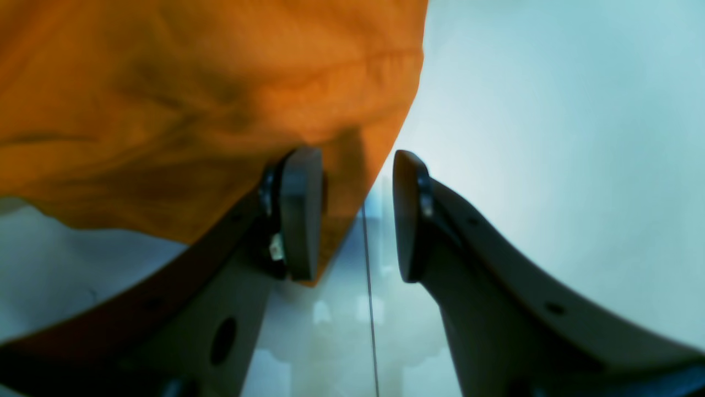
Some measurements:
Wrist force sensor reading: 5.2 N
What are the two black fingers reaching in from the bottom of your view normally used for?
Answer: Gripping and holding objects
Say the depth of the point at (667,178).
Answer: Roughly 162 mm.
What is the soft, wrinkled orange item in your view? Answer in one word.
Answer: Cloth
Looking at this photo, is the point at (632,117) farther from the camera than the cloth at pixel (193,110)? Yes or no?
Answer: Yes.
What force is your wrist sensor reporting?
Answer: My wrist force sensor reads 5.2 N.
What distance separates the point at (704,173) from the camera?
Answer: Roughly 162 mm.
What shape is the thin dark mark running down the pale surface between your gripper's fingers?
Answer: A straight line
